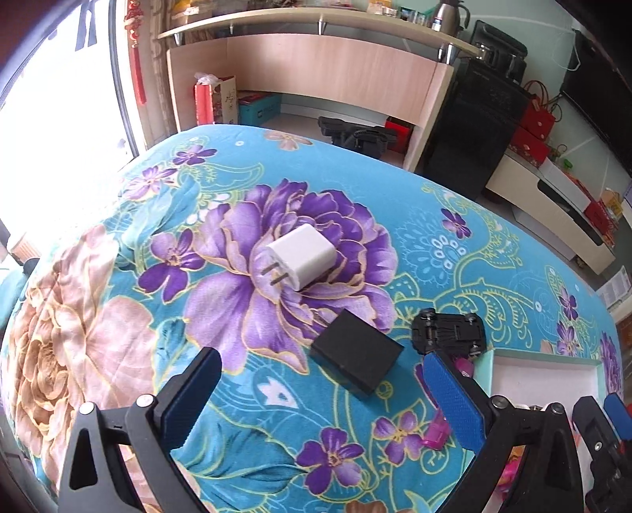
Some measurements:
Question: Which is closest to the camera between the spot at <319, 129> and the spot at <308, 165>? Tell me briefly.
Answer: The spot at <308, 165> is in front.

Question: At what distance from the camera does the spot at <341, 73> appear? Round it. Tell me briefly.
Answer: 92cm.

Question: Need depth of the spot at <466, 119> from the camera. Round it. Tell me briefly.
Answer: 77cm from the camera.

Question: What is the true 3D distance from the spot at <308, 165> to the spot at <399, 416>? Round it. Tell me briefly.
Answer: My estimate is 29cm.

